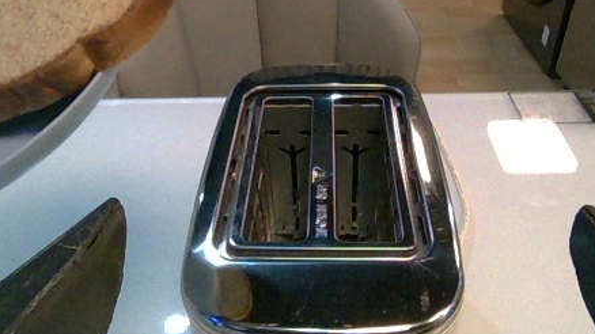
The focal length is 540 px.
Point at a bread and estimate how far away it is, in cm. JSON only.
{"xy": [18, 40], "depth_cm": 24.1}
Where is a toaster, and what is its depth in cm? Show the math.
Location: (322, 269)
Endpoints: (188, 242), (458, 242)
Span in the image = 458 - 188 = 270 px
Actual span: about 14.9 cm
Distance from the camera = focal length * actual span / span in the image = 540 * 14.9 / 270 = 29.8 cm
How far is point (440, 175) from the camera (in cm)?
34.3
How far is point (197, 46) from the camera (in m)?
0.90
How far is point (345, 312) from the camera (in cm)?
26.0
